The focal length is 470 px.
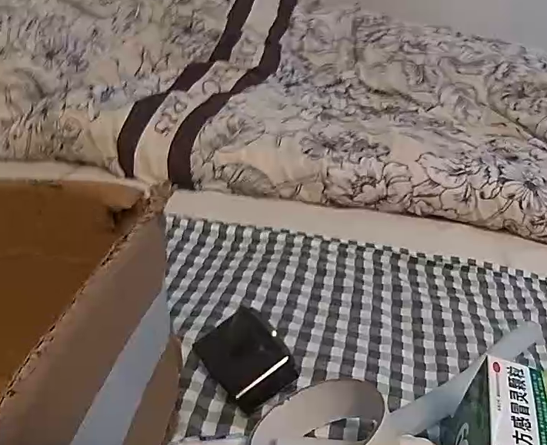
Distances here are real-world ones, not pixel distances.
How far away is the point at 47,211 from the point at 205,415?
162 mm

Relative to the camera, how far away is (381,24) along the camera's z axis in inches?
38.83

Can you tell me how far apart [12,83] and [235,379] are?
0.738 m

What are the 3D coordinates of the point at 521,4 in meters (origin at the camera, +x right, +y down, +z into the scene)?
(0.645, -0.656, 1.106)

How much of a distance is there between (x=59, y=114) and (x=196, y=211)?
1.001 ft

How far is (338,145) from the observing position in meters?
0.631

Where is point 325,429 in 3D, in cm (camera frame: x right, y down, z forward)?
(3.1, 13.0, 27.9)

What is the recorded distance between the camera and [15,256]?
248 mm

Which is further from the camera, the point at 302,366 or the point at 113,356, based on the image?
the point at 302,366

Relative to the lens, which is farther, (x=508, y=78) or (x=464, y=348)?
(x=508, y=78)

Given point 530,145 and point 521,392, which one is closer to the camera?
point 521,392

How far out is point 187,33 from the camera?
33.81 inches

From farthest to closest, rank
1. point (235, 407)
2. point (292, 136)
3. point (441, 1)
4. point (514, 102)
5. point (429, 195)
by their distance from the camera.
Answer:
point (441, 1) → point (514, 102) → point (292, 136) → point (429, 195) → point (235, 407)

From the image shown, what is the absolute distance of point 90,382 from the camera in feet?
0.465

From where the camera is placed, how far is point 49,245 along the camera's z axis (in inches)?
9.47

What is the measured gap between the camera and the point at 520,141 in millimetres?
688

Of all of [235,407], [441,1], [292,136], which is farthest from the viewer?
[441,1]

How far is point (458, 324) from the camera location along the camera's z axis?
389mm

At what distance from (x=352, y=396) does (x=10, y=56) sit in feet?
2.756

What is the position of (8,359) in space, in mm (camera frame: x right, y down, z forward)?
(-187, 81, 281)

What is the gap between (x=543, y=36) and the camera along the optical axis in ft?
3.695

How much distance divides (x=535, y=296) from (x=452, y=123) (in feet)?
1.387

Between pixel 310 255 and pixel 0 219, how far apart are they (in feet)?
1.002
